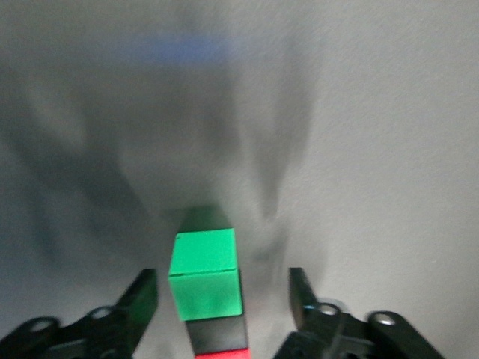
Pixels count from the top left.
Are the gripper fingertips closer than 0.05 m to the green cube at (203, 278)? Format: JSON
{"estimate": true}
